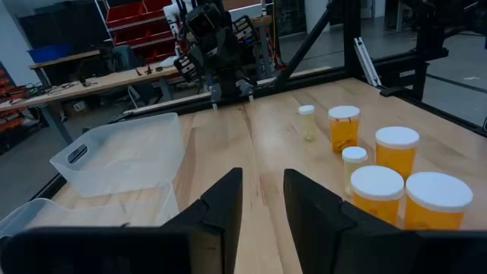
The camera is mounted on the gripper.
### Taking the point where the gripper's fingers meet when closed as the origin, give the x, y, z location of the small pale bottle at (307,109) in centimetres along the camera axes, x right, y down, z forward.
9.7, -7.0, 32.1

